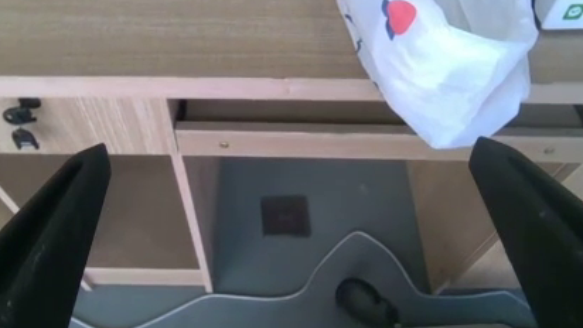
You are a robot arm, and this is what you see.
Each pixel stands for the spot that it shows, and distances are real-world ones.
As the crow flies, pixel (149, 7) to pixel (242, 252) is seventy-one centimetres.
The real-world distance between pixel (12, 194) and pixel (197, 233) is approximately thirty centimetres.
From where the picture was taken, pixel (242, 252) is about one hundred nine centimetres away.
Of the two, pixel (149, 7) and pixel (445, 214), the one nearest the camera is pixel (149, 7).
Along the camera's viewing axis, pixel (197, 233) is seventy-nine centimetres out.
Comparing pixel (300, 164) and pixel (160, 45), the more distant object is pixel (300, 164).
